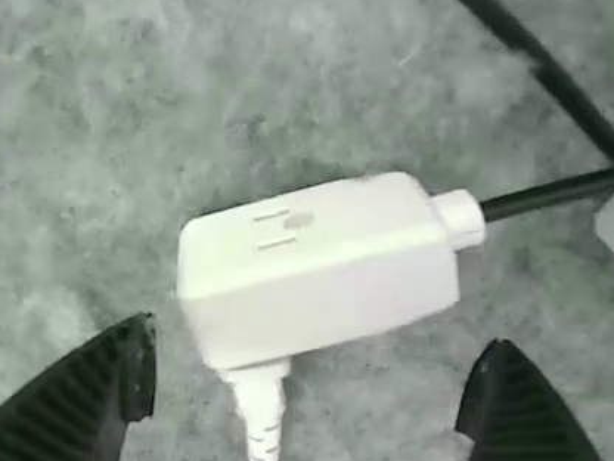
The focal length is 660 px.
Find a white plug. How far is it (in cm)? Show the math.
Position in the image: (313, 268)
Edges: (208, 364), (414, 180)
Size in pixels = sqrt((414 - 208)**2 + (364 - 180)**2) = 276 px
Actual size ~ 5.2 cm
Depth = focal length * actual size / size in pixels = 660 * 5.2 / 276 = 12.4 cm
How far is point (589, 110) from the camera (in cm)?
13.2
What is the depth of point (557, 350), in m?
0.16
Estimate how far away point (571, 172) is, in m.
0.14
